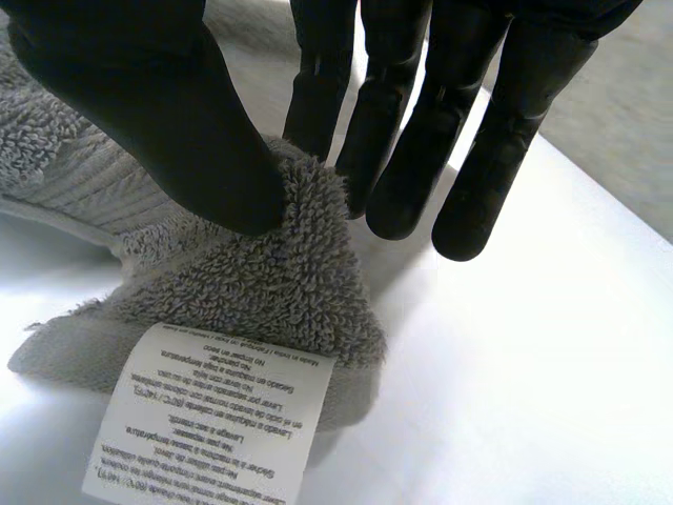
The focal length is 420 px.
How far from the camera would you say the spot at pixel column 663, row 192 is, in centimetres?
51.6
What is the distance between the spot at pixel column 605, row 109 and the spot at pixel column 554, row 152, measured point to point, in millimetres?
77
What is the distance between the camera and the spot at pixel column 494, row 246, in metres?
0.386
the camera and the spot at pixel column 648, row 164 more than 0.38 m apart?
yes
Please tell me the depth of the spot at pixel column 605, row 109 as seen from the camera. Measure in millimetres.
522
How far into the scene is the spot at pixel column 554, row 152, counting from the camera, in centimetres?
54.0
